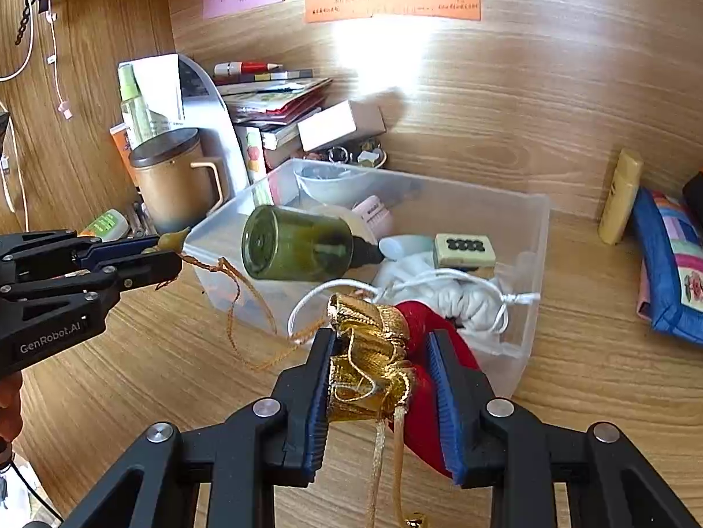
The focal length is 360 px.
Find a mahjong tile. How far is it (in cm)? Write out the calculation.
Location: (465, 248)
Endpoints: (434, 250), (494, 253)
Size in pixels = √((494 - 434)² + (253 - 250)²) = 60 px
Actual size ≈ 3.5 cm
Distance from the camera = focal length · actual size / size in pixels = 360 · 3.5 / 60 = 21.0 cm
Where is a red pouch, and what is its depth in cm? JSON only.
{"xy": [420, 409], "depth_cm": 10.1}
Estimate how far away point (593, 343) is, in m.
0.240
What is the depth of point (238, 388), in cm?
23.0
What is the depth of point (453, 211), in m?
0.309
